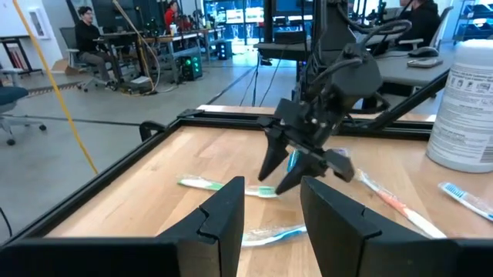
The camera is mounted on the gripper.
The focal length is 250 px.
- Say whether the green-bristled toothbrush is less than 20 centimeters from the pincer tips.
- Nope.
